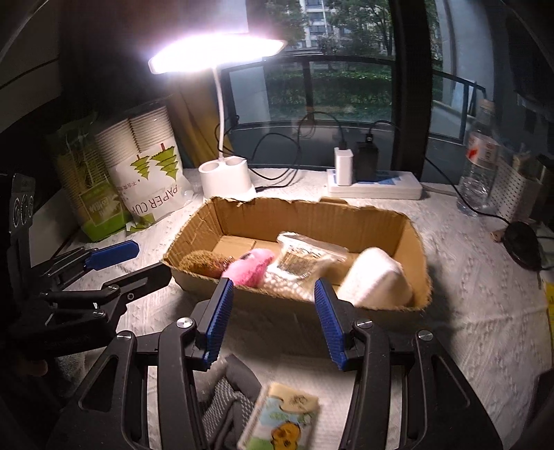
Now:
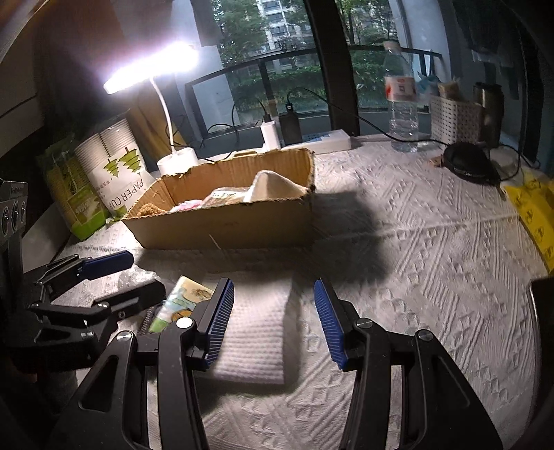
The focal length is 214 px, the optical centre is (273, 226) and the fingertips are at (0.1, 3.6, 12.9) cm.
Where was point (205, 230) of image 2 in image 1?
[291, 310]
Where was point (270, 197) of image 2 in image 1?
[394, 304]
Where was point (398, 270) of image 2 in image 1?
[462, 364]
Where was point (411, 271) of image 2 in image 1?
[471, 365]
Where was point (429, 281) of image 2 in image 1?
[480, 375]
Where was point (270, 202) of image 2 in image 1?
[396, 312]
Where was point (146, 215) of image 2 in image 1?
[203, 274]
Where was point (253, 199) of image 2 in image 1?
[378, 306]
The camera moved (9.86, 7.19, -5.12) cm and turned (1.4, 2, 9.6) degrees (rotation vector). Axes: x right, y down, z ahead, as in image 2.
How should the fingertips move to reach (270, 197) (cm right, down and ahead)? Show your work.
Match in image 1: (394, 304)
Lens distortion: too large to triangulate
Estimated depth ≈ 19.9 cm
Right of the camera = (x - centre x) * depth / focal length = (270 - 273) * 19.9 / 214 = -0.3 cm
Down from the camera = (y - centre y) * depth / focal length = (197 - 226) * 19.9 / 214 = -2.7 cm
From the fingertips = (right, down, depth) - fingertips = (-0.3, -2.7, 19.9) - (0.1, 3.6, 12.9) = (-0.4, -6.3, 7.0) cm
If I closed now, would that point be between the fingertips? no
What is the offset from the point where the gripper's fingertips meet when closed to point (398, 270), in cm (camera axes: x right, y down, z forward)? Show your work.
Match in image 1: (462, 364)
Lens distortion: too large to triangulate
Estimated depth ≈ 17.2 cm
Right of the camera ≈ 11.6 cm
Down from the camera ≈ 4.2 cm
From the fingertips = (right, down, depth) - fingertips = (11.6, 4.2, 17.2) - (0.1, 3.6, 12.9) = (11.5, 0.6, 4.3) cm
If I closed now, would that point be between the fingertips? no
